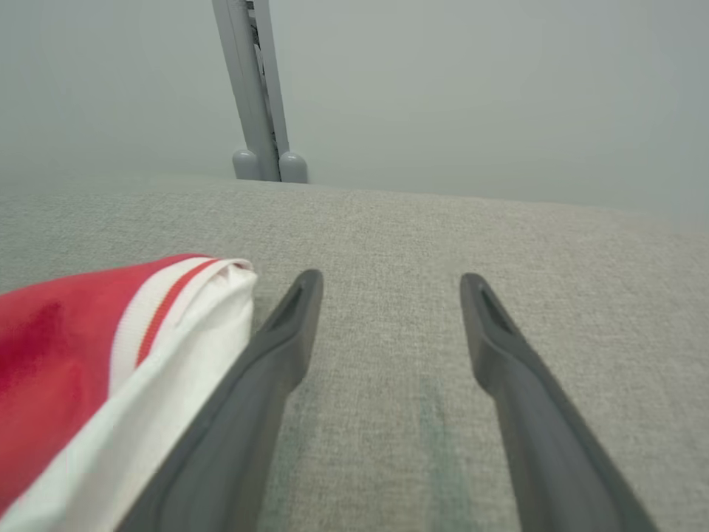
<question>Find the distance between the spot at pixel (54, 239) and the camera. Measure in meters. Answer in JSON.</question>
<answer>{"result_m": 0.224}</answer>
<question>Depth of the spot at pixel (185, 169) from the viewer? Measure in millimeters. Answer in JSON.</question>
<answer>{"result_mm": 585}</answer>
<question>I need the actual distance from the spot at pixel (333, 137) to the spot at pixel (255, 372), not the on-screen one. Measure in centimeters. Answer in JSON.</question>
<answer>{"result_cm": 48.6}</answer>
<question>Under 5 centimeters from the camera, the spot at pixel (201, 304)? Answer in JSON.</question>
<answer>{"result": false}</answer>
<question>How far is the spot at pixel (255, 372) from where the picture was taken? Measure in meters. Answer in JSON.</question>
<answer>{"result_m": 0.075}</answer>
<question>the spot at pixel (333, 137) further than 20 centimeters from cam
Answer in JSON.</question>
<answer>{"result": true}</answer>
